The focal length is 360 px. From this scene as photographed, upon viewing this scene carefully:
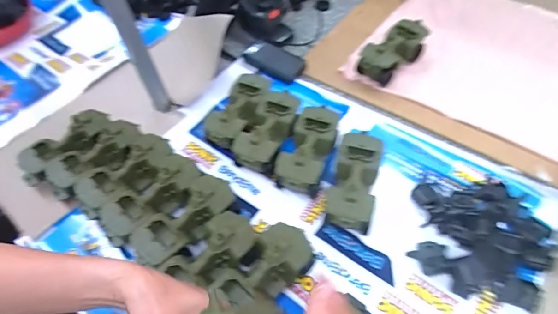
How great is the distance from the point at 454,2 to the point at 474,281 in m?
0.750

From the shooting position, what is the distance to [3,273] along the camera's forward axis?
0.318 metres

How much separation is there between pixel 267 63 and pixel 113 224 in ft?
1.654

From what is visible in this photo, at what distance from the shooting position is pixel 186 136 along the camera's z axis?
0.763 m

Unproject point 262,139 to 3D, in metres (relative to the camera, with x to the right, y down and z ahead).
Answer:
(-0.030, -0.031, 0.644)

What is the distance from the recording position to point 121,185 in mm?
620

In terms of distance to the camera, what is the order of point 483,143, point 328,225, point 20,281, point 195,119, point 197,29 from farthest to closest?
point 197,29, point 195,119, point 483,143, point 328,225, point 20,281

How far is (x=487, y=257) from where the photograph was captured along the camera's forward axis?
0.530m

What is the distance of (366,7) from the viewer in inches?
38.28

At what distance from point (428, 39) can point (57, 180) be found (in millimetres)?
829

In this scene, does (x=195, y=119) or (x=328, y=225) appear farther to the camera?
(x=195, y=119)

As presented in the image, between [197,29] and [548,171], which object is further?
[197,29]

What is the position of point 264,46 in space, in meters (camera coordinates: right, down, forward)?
(-0.036, -0.273, 0.887)

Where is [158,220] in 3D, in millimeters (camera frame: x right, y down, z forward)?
(-195, 102, 578)

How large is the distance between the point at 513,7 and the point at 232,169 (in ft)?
2.690

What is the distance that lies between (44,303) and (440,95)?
79.6cm

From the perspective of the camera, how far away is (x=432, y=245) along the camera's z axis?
57.7 centimetres

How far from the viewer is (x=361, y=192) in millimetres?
563

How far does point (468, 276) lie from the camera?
1.736 ft

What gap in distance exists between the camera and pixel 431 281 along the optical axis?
1.804 ft

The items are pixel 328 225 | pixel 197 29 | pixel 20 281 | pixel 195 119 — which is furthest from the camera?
pixel 197 29

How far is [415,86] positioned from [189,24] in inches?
23.05
